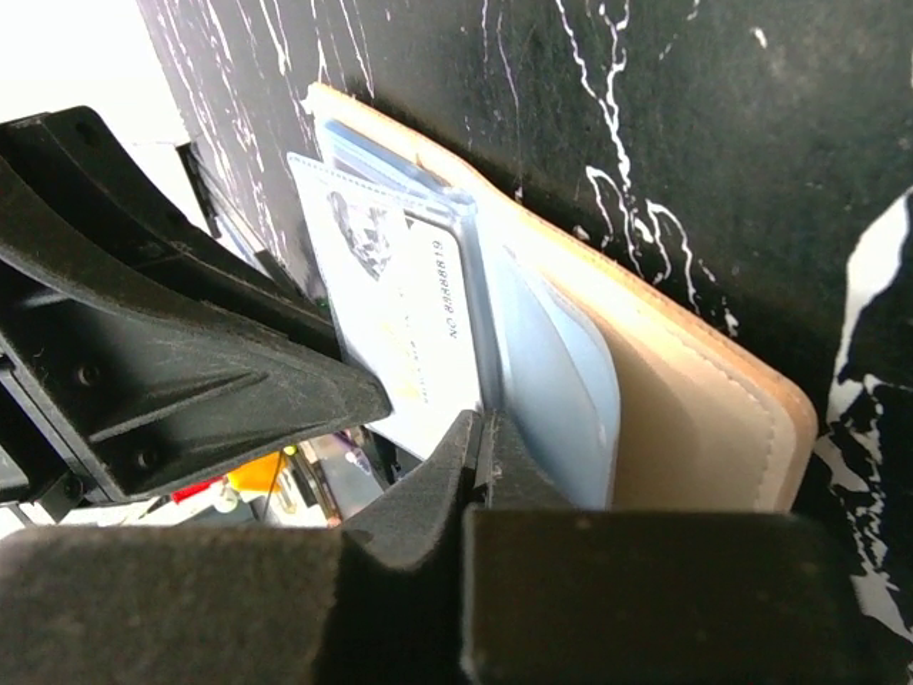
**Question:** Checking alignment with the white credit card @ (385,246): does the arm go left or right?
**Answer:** left

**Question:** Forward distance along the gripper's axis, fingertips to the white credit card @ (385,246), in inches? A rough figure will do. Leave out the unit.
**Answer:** 1

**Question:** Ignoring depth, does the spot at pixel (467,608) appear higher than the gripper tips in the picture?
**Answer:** no

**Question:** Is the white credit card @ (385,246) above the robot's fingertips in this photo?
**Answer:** yes

